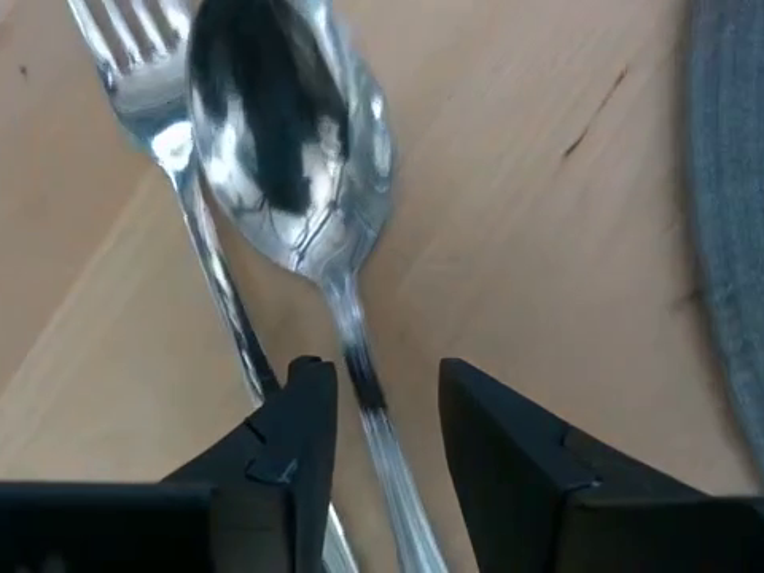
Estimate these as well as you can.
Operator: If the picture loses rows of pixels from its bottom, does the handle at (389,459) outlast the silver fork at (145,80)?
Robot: no
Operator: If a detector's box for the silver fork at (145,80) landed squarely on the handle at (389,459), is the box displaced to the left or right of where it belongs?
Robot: right
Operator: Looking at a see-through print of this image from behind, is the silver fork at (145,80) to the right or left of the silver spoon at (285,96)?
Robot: right
